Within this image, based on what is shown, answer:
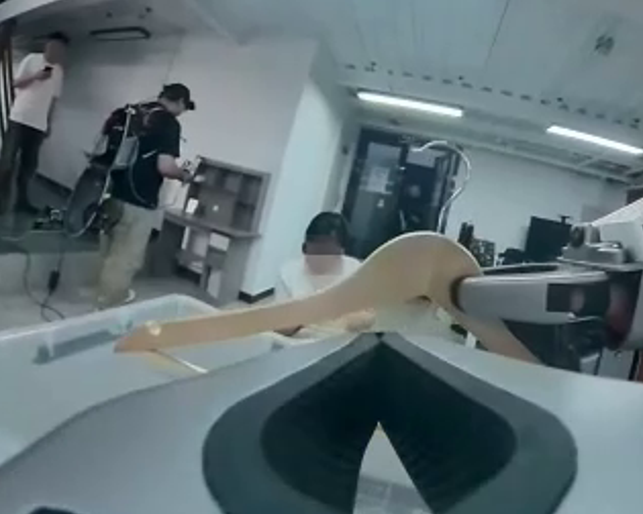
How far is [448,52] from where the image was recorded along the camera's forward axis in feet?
7.53

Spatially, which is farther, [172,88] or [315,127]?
[315,127]

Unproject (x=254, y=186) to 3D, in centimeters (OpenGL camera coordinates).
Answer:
(-64.7, 64.5, -289.5)

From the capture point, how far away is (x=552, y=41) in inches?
63.61

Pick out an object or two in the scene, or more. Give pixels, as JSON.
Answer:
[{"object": "hanger", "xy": [333, 304]}]

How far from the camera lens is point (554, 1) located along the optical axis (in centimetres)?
119.4

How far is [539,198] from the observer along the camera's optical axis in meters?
3.65

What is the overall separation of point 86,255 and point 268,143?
192.1cm

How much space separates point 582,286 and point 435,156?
426.9 cm

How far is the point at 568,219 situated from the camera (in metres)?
3.58

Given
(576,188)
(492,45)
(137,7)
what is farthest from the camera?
(576,188)

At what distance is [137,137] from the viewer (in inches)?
67.52

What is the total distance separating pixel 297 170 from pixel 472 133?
243.2 centimetres

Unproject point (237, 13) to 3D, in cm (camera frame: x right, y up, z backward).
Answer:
(-92.9, 233.6, -246.2)

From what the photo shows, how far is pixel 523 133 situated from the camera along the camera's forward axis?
3149 mm

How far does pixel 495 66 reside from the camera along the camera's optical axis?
2.27 m

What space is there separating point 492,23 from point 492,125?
181.2 centimetres

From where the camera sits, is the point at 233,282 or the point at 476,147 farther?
the point at 476,147
